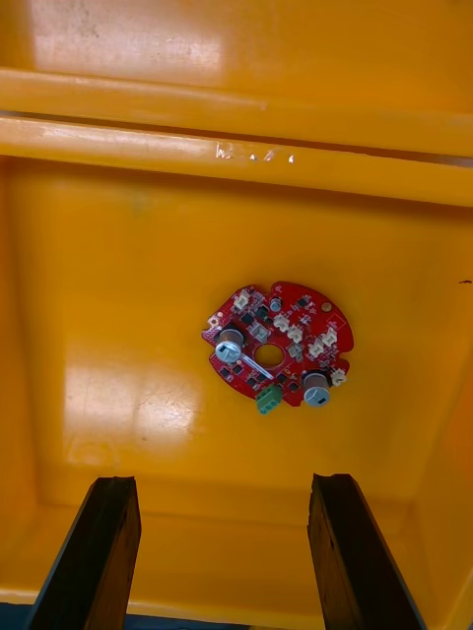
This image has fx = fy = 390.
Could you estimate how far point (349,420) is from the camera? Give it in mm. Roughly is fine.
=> About 277 millimetres
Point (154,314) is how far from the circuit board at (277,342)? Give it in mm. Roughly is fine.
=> About 81 millimetres
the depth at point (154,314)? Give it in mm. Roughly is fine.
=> About 251 millimetres
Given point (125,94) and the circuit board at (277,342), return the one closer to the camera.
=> Point (125,94)
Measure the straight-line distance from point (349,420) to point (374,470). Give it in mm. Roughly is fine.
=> About 52 millimetres
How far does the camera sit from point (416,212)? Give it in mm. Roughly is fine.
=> About 223 millimetres
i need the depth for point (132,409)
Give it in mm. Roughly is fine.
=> About 279 millimetres
